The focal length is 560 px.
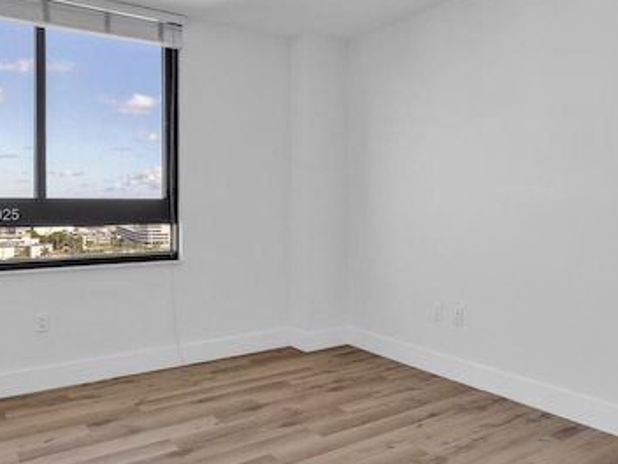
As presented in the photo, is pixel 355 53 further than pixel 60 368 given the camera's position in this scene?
Yes

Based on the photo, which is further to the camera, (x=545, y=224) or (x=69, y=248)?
(x=69, y=248)

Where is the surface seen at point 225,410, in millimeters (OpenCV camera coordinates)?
(-452, 991, 3224)

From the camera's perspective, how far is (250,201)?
14.5ft

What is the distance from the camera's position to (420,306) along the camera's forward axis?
12.9 ft

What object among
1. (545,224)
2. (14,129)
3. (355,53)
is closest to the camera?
(545,224)

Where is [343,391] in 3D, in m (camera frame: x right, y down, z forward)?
(0.22, 0.97, 3.48)

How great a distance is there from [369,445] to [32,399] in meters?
2.06

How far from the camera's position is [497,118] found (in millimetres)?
3299

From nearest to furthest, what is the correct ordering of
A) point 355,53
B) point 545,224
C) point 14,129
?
point 545,224
point 14,129
point 355,53

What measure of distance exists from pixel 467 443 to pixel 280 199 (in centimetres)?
249

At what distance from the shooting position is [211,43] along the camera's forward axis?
4.20 meters

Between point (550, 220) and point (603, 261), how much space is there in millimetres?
369

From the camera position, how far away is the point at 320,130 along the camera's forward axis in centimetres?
447

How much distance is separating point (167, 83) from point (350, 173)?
60.6 inches

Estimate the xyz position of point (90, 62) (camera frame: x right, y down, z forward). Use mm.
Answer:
(-1451, -1142, 3889)

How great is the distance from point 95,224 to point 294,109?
5.65ft

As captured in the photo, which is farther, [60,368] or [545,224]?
[60,368]

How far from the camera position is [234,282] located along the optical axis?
437cm

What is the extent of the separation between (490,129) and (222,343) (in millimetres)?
2465

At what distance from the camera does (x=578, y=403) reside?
287 cm

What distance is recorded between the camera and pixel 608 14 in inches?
106

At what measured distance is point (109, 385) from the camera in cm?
372
